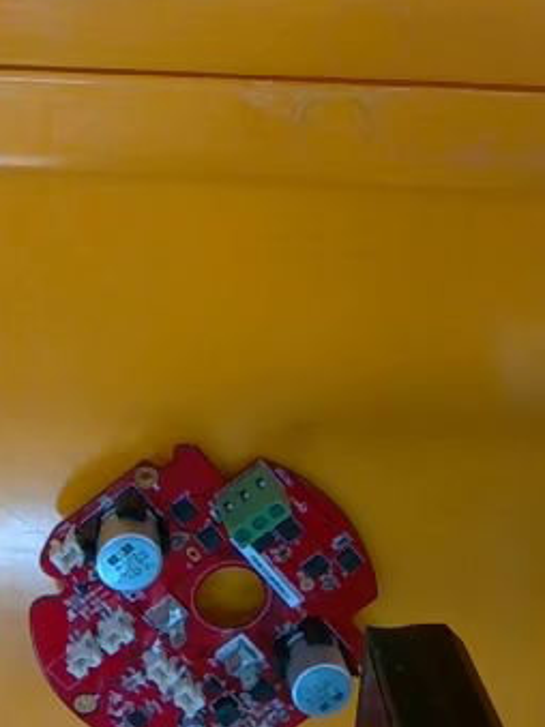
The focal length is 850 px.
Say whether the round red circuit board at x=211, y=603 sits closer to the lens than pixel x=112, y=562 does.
No.
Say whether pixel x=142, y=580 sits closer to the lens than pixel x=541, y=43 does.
No.
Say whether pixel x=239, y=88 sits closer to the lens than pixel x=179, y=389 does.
Yes.
